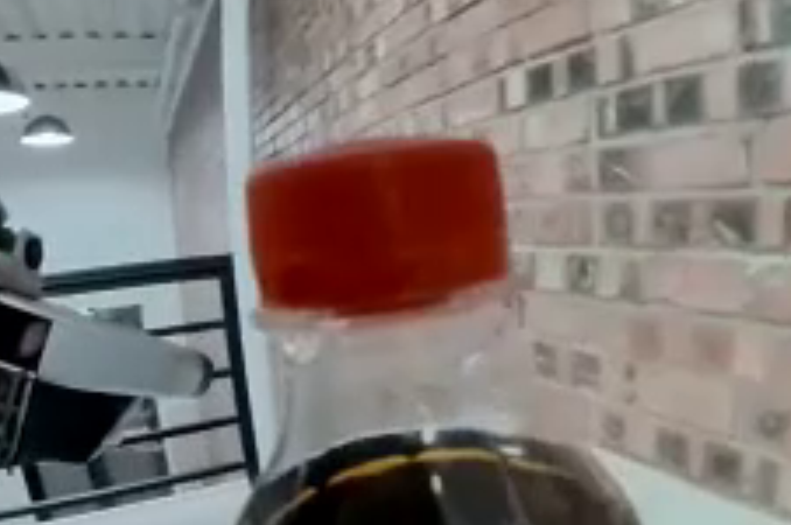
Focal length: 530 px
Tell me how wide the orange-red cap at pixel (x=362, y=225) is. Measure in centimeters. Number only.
2.3

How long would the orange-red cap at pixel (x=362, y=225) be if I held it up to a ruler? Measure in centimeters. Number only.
3.7

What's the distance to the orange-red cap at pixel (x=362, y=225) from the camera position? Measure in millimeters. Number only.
71

